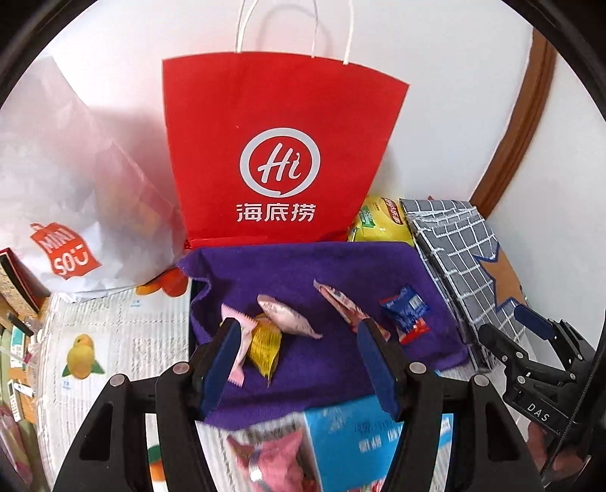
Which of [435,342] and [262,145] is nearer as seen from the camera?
[262,145]

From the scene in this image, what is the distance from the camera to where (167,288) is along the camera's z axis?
282 millimetres

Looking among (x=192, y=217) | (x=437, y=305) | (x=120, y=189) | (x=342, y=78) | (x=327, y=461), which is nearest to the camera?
(x=327, y=461)

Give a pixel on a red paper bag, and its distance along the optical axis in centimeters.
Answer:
(280, 151), 21.4 centimeters

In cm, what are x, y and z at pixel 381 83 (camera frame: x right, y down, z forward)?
(7.8, -17.0, 16.0)

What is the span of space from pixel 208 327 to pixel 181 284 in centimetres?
9.4

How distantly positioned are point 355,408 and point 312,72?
294 mm

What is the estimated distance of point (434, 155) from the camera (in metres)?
0.39

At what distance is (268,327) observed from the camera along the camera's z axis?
8.31 inches

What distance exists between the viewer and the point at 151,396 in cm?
6.1

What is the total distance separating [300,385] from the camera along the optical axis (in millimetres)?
228

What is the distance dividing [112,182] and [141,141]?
111 millimetres

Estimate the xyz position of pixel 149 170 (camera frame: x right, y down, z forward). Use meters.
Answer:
(-0.221, -0.136, 0.272)

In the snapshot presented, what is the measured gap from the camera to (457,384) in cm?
6.5

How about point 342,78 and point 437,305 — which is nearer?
point 342,78

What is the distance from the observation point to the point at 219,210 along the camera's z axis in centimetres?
25.7

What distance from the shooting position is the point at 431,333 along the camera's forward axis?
27.9cm

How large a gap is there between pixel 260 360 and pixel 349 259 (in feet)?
0.66
